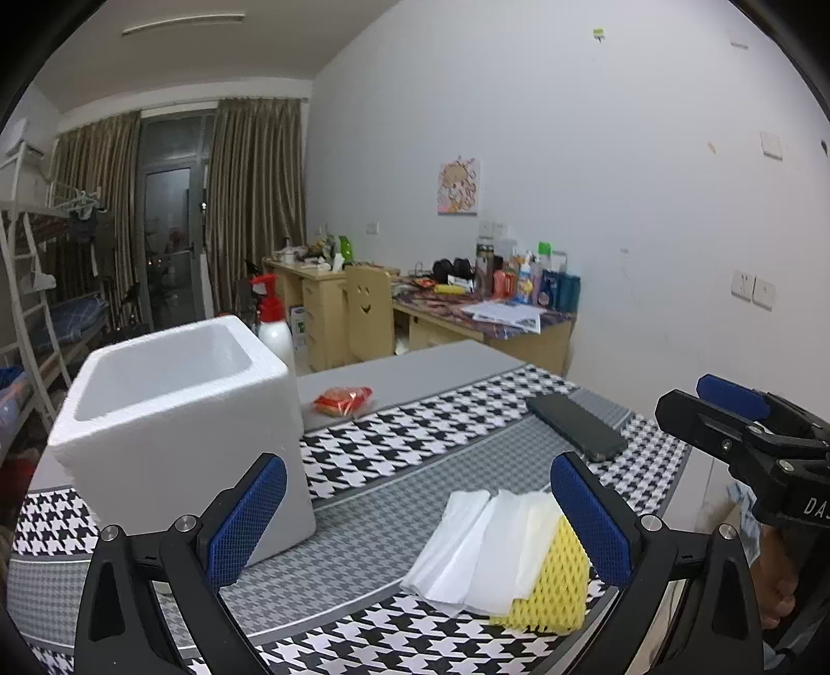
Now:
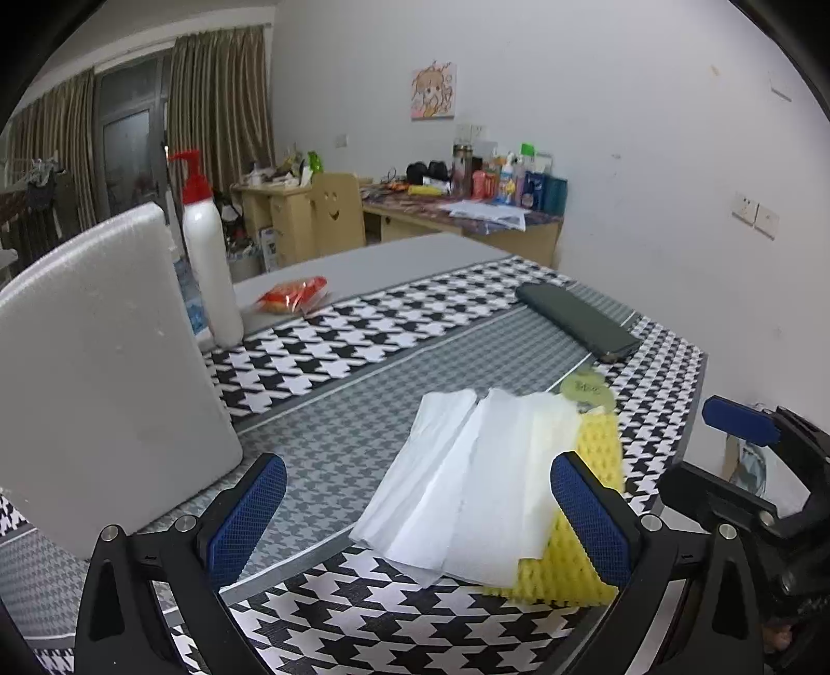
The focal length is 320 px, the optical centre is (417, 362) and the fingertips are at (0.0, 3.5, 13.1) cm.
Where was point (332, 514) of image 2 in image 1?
[386, 572]
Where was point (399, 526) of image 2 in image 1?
[435, 578]
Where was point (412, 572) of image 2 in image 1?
[443, 607]
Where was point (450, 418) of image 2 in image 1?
[471, 509]
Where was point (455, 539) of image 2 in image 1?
[472, 586]
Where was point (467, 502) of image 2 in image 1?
[481, 563]
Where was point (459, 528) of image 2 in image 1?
[475, 579]
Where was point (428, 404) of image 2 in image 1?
[455, 498]
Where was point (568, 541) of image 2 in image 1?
[547, 589]
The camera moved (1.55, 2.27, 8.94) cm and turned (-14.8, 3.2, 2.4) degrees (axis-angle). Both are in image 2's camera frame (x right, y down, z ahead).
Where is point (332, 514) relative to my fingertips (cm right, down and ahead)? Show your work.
In image 1: (386, 572)
Lens distortion: too large to triangulate
Depth ≈ 16.3 cm
Right of the camera ≈ -4.8 cm
Down from the camera ≈ 8.7 cm
Offset = (right, down, depth) - fingertips = (-4.8, 8.7, 16.3) - (0.0, 3.5, 13.1) = (-4.8, 5.2, 3.2) cm
Between the fingers? no
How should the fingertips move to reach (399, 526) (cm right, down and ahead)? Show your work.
In image 1: (435, 578)
Lens distortion: too large to triangulate
Depth ≈ 13.7 cm
Right of the camera ≈ -0.8 cm
Down from the camera ≈ 7.8 cm
Offset = (right, down, depth) - fingertips = (-0.8, 7.8, 13.7) - (0.0, 3.5, 13.1) = (-0.8, 4.3, 0.6) cm
Between the fingers? no
